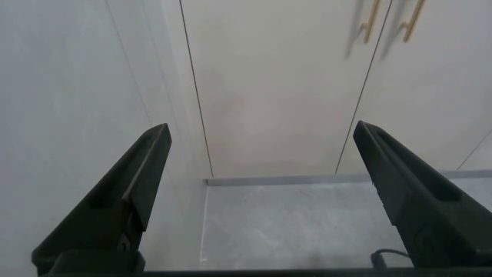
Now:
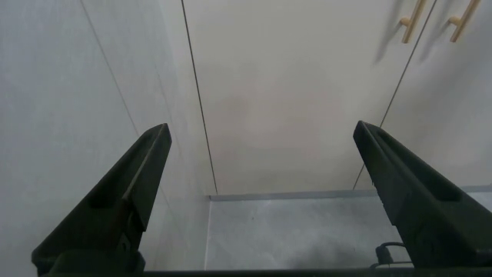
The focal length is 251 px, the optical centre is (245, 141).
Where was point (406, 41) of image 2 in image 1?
[366, 42]
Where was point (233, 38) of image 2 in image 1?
[222, 41]
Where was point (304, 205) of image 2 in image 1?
[292, 190]
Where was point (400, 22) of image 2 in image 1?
[362, 26]
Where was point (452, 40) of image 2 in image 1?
[404, 40]
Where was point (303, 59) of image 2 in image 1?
[281, 57]
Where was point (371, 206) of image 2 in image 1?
[353, 191]
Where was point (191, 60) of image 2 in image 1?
[188, 59]
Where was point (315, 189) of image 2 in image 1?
[301, 174]
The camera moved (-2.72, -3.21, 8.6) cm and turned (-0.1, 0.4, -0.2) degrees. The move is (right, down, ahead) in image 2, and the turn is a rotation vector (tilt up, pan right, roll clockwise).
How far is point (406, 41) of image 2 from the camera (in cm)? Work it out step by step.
Match in image 1: (366, 42)
Lens distortion: small
With the camera's turn undone = (366, 42) rotated by (0.1, -0.4, 0.2) degrees = (364, 42)
Shift in x = 364 − 406 = -42 px
Pixels from centre = 364 − 245 = 119 px
Depth = (focal length × move right − pixels from centre × move ahead) ÷ shift = (251 × (-2.72) − 119 × 8.6) ÷ (-42) = (-682.72 − 1023.4) ÷ (-42) = -1706.12 ÷ (-42) = 40.6 cm
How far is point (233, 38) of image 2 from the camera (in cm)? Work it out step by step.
Match in image 1: (222, 41)
Lens distortion: small
With the camera's turn undone = (222, 41) rotated by (0.1, -0.4, 0.2) degrees = (221, 40)
Shift in x = 221 − 233 = -12 px
Pixels from centre = 221 − 245 = -24 px
Depth = (focal length × move right − pixels from centre × move ahead) ÷ shift = (251 × (-2.72) − (-24) × 8.6) ÷ (-12) = (-682.72 − (-206.4)) ÷ (-12) = -476.32 ÷ (-12) = 39.7 cm
